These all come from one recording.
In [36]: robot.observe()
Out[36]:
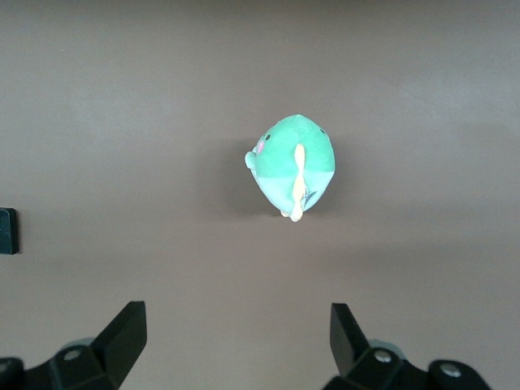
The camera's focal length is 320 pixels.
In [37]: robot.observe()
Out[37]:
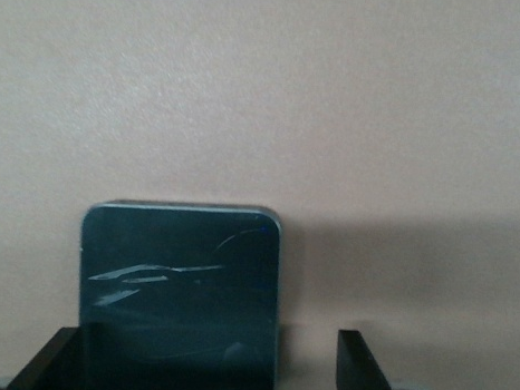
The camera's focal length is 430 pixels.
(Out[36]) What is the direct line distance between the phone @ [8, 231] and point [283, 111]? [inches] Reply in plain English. Going straight from the phone @ [8, 231] to point [283, 111] covers 21.1 inches.
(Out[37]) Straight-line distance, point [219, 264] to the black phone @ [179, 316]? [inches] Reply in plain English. distance from point [219, 264] to the black phone @ [179, 316] is roughly 0.9 inches
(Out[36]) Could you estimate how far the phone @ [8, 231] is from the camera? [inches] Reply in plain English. The camera is separated from the phone @ [8, 231] by 22.0 inches.
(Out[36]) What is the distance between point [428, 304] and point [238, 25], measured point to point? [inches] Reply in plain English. The segment joining point [428, 304] and point [238, 25] has a length of 23.9 inches.
